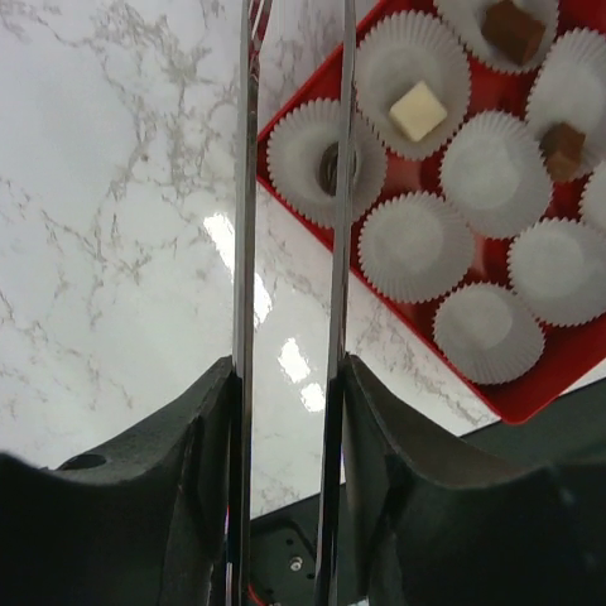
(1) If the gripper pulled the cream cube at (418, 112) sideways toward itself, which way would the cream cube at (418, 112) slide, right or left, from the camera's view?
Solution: left
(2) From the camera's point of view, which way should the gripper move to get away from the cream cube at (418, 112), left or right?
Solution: left
